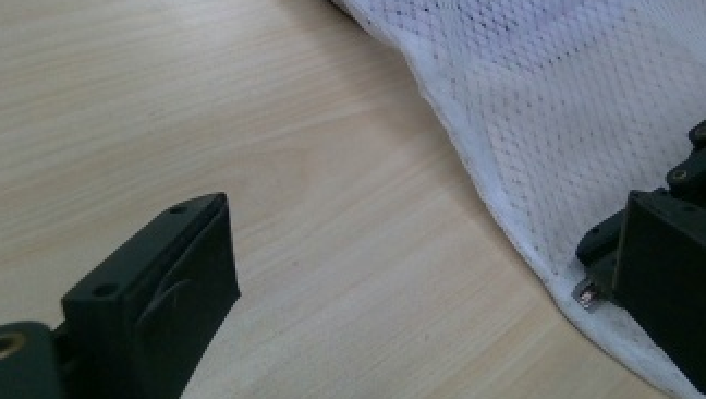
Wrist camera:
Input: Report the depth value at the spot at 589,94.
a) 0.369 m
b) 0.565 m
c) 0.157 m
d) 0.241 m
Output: d
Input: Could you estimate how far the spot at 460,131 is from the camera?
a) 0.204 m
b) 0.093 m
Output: a
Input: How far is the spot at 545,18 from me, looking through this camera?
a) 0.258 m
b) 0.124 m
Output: a
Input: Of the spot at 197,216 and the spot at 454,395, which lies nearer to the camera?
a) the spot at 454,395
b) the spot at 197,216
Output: b
